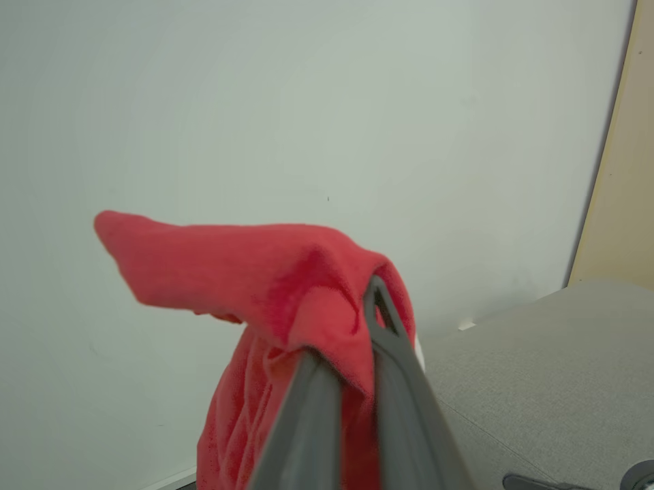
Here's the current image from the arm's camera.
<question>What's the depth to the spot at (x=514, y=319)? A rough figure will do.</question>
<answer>0.72 m</answer>
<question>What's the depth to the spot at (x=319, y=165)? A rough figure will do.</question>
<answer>0.66 m</answer>
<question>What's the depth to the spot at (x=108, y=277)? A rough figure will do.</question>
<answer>0.50 m</answer>
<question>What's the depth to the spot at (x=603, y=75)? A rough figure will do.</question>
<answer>1.30 m</answer>
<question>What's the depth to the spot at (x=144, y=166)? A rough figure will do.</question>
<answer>0.50 m</answer>
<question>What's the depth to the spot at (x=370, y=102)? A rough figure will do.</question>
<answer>0.70 m</answer>
